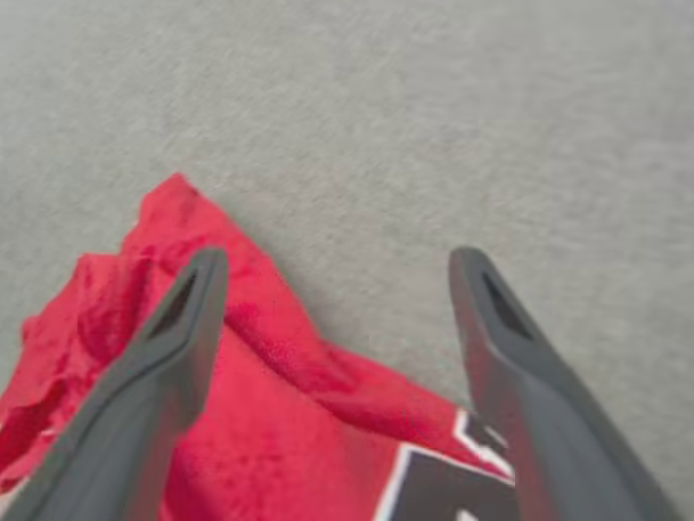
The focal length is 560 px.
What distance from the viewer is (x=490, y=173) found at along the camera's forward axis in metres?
0.212

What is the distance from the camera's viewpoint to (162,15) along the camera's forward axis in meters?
0.343

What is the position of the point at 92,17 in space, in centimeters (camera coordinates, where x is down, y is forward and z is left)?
(-16.8, 36.8, 17.5)

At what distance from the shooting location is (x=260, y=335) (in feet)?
0.590

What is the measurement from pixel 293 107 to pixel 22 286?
155 millimetres

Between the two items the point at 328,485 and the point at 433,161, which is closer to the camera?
the point at 328,485

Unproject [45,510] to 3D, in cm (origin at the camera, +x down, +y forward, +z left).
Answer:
(2.7, 5.8, 3.2)

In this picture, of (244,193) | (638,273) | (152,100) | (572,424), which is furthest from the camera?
(152,100)

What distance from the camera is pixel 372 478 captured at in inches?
5.86

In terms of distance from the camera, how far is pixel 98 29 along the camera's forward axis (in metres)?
0.356

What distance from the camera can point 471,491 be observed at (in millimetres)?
145

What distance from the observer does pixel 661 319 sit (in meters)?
0.170

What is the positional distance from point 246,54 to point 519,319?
253mm

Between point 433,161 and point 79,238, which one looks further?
point 79,238

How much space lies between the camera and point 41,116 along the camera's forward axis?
1.052 ft

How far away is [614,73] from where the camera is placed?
22.2 centimetres

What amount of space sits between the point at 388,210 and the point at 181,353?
14.6 centimetres

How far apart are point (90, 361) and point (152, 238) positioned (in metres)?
0.051

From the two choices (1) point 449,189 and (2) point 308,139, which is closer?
(1) point 449,189

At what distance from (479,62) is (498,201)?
0.255ft

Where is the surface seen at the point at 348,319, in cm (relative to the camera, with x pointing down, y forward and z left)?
(2.1, 19.8, 0.0)

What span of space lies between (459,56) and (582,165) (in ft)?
0.269

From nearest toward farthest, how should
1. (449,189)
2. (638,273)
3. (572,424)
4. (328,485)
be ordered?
(572,424)
(328,485)
(638,273)
(449,189)
